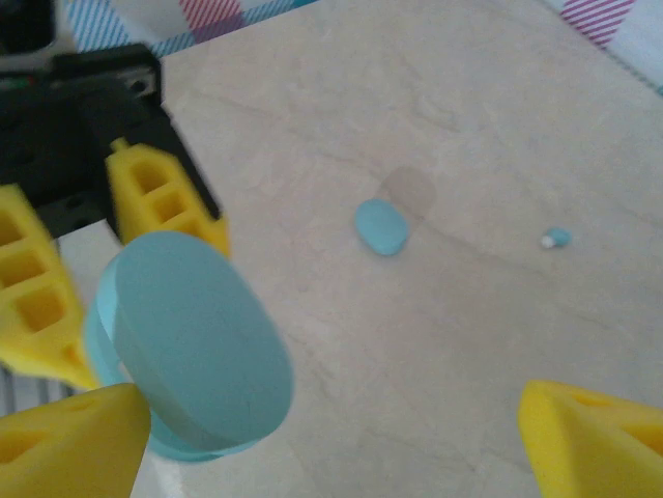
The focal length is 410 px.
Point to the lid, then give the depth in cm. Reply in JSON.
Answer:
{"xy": [197, 343], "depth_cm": 9.4}

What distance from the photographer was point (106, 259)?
1.421 feet

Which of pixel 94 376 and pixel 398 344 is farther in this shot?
pixel 398 344

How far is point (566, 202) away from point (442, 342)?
0.672 ft

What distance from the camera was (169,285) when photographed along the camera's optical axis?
98mm

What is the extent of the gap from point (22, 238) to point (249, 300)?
0.065 meters

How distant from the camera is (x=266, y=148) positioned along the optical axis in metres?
0.488

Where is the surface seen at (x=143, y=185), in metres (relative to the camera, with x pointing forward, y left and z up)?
(0.135, 0.061, 0.022)

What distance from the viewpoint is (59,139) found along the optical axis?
13.3cm

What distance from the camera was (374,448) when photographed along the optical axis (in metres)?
0.330

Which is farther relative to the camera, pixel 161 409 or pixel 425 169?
pixel 425 169

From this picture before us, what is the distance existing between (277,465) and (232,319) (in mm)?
275

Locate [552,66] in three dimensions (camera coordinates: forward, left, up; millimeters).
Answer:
(515, -289, 234)

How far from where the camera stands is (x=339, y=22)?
591 millimetres

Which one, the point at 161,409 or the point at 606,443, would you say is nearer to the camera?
the point at 606,443

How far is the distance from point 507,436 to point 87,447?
337mm

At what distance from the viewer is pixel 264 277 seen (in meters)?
0.409

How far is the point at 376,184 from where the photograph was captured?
0.451m
